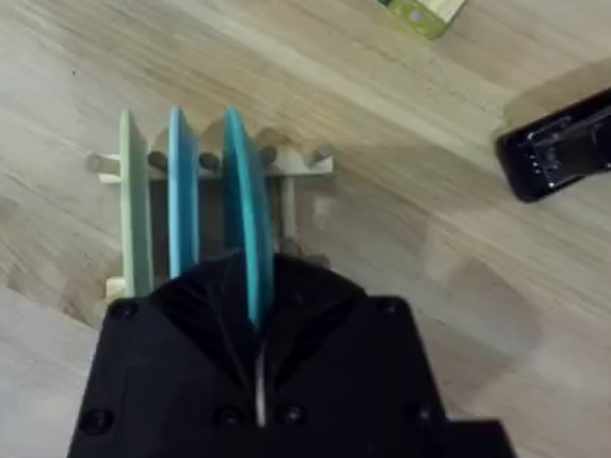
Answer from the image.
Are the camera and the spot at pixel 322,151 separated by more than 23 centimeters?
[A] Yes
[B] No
A
